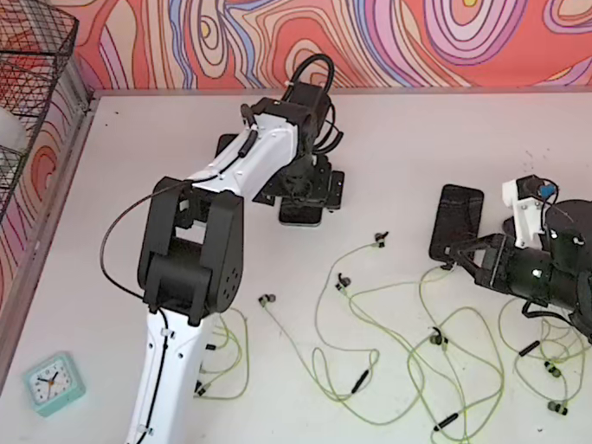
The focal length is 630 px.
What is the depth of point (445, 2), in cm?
112.3
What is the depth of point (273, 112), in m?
0.807
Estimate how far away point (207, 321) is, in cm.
65.3
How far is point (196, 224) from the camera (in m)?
0.677
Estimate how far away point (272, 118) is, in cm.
79.2
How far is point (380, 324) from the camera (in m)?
0.931
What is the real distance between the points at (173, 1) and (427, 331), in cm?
70.1
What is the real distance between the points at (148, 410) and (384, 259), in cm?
44.6
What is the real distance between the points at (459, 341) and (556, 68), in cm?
59.5
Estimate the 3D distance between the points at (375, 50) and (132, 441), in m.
0.783
